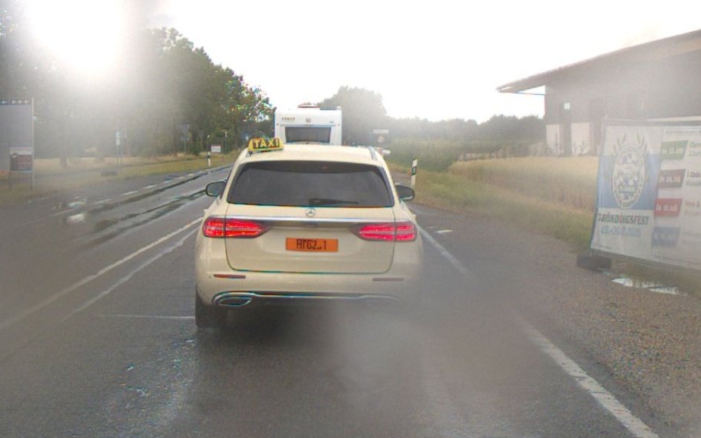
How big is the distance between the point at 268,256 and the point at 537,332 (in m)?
2.40

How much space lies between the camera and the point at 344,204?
899 cm

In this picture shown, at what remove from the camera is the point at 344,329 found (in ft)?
28.8

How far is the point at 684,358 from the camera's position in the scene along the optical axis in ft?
31.0

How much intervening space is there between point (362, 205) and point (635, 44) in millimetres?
68828

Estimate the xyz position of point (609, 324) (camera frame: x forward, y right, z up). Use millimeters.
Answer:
(11098, 2327, -897)

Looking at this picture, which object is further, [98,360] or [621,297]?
[621,297]

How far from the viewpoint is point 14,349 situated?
29.8ft

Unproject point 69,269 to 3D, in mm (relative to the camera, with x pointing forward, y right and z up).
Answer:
(15100, -3456, -589)

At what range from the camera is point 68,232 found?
71.4 ft

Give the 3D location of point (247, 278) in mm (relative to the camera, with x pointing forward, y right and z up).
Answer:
(8910, -746, -410)

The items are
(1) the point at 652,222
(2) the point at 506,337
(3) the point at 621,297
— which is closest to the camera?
(2) the point at 506,337

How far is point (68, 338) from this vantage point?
9.56 meters

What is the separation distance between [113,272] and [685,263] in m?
6.90

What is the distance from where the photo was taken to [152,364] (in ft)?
28.2

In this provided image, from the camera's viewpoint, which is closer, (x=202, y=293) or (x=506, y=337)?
(x=202, y=293)

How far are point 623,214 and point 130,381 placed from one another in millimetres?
10039

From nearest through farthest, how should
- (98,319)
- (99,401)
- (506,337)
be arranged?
(99,401) < (506,337) < (98,319)

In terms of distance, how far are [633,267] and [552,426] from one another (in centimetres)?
1072

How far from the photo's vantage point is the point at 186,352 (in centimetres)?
892

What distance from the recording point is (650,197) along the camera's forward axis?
52.3 feet

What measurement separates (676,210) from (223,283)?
8.05 metres

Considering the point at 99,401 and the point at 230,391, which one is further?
the point at 230,391
